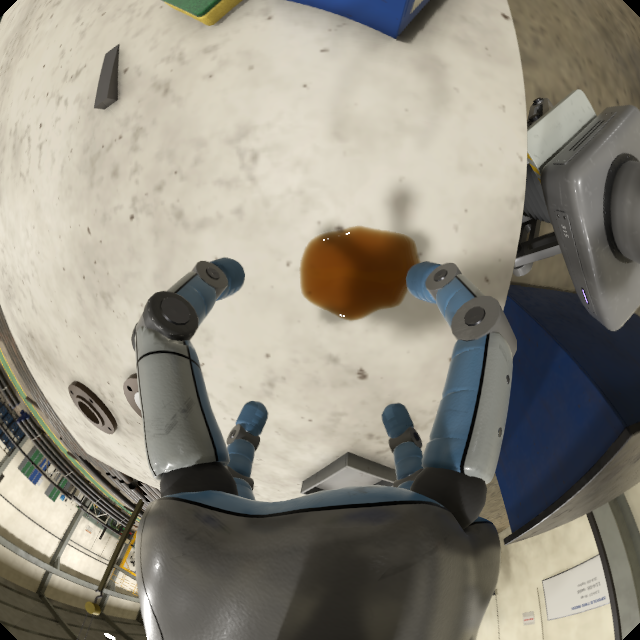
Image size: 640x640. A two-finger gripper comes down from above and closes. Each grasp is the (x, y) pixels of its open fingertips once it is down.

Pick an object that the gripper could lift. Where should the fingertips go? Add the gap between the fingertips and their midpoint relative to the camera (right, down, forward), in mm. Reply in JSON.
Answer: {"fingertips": [[94, 90], [126, 72]], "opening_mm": 68, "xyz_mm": [-271, -307, 160]}

